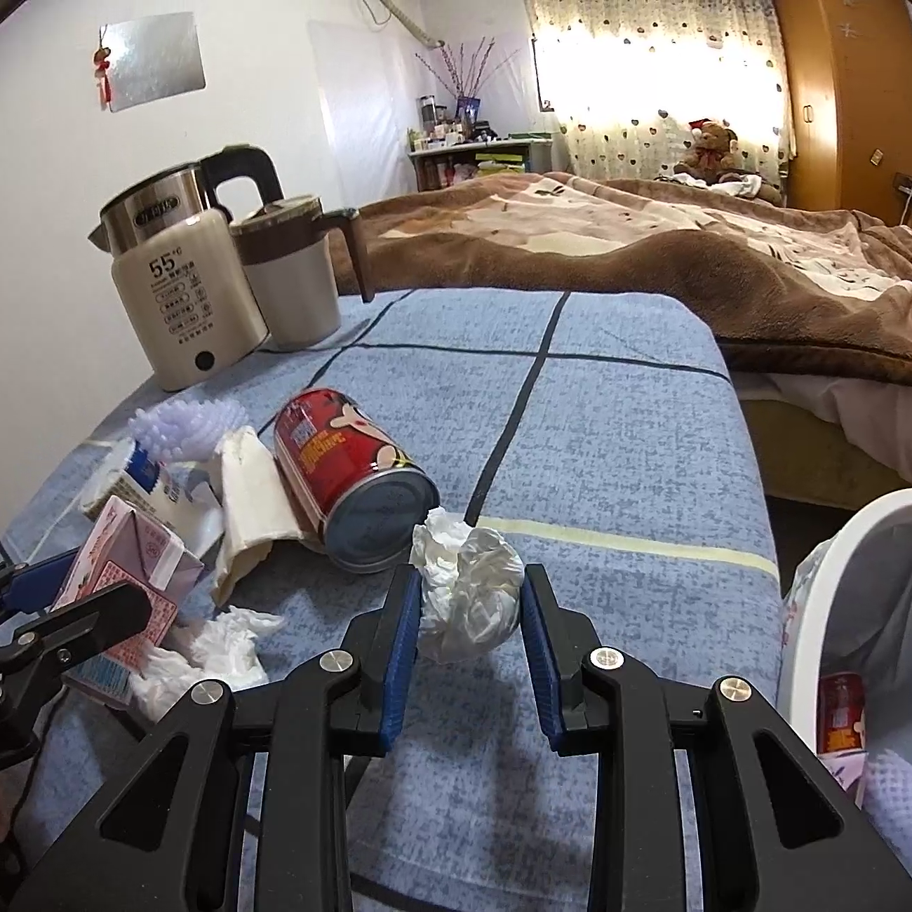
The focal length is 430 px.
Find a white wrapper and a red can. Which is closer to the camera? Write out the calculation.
White wrapper: at (252, 491), depth ~ 17.5 cm
Red can: at (349, 478), depth ~ 15.2 cm
Depths: 15.2 < 17.5
Answer: red can
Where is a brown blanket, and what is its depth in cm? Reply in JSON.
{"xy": [679, 245], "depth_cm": 45.1}
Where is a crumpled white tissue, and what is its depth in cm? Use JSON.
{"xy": [464, 593], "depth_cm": 11.2}
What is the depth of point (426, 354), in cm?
30.8
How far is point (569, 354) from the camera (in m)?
0.288
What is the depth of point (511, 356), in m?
0.294
